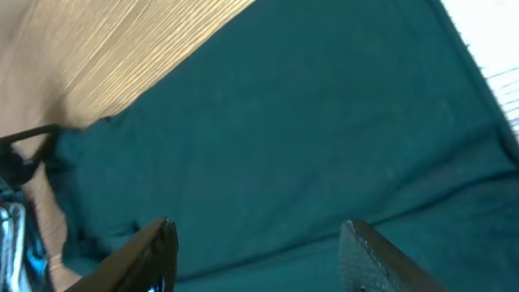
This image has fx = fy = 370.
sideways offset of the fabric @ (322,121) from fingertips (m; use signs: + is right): +0.055
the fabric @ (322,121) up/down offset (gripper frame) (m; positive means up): -0.078
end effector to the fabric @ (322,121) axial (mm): 213
